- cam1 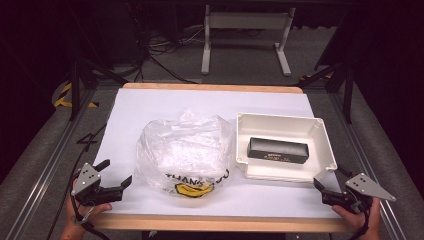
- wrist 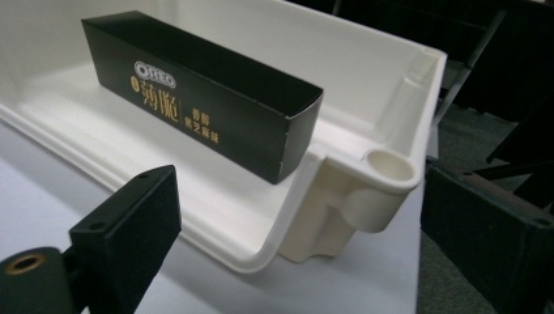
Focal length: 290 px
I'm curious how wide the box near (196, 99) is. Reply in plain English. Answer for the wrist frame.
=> About 6.7 cm.
